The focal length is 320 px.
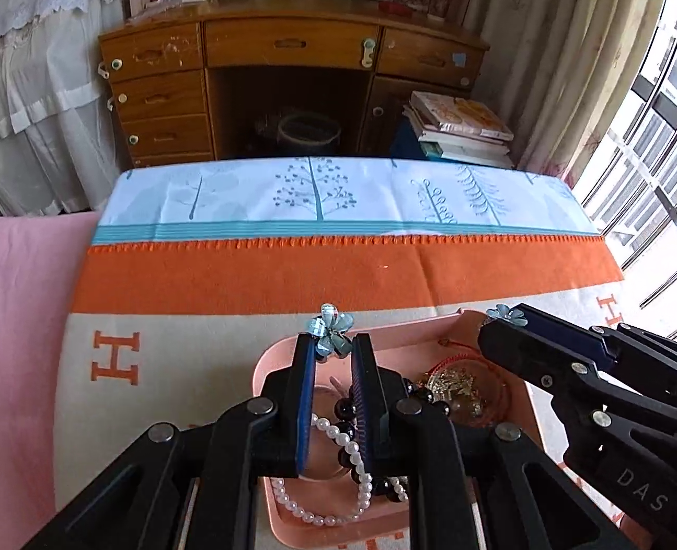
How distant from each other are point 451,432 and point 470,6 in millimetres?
1263

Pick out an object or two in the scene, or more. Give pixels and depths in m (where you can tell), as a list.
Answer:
- wooden desk (293,77): 1.049 m
- pink tray (272,365)
- white pearl string (330,520)
- red cord (469,355)

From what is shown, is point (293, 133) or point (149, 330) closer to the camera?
point (149, 330)

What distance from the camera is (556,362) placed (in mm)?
96

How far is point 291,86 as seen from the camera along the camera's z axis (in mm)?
1088

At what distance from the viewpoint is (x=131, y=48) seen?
1.987ft

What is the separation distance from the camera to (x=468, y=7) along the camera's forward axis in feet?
2.503

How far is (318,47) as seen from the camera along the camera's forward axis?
0.730m

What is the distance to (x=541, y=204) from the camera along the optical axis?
0.379 metres

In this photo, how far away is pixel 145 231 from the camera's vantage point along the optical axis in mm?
273

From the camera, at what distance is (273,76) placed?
1026 millimetres

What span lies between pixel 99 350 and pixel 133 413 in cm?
6.2

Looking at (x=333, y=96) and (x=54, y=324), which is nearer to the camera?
(x=54, y=324)

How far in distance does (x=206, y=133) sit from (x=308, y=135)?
38.0cm

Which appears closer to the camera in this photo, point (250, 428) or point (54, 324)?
point (250, 428)

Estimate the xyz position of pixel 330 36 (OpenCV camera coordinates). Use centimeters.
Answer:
(-1.7, -64.8, 70.1)

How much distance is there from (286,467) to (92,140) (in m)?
1.220

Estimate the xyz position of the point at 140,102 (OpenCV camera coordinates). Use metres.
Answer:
(-0.625, -0.545, 0.770)
